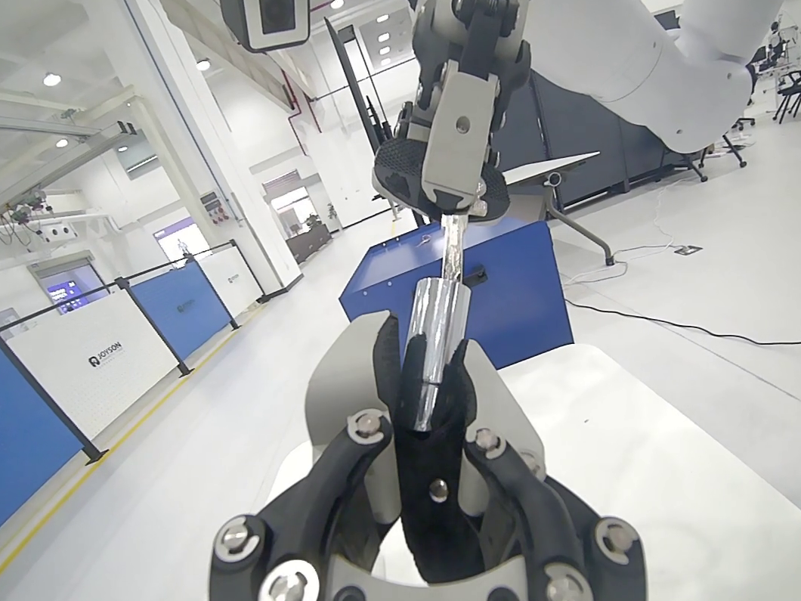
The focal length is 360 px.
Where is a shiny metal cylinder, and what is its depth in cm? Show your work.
Position in the image: (440, 306)
Edges: (419, 431), (446, 278)
Span in the image = sqrt((446 - 419)^2 + (431 - 278)^2) = 155 px
Real span ≈ 5.1 cm
Distance = focal length * real span / span in the image = 360 * 5.1 / 155 = 11.8 cm
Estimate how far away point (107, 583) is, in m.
1.408
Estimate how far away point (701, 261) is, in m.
2.056
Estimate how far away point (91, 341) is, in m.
3.007
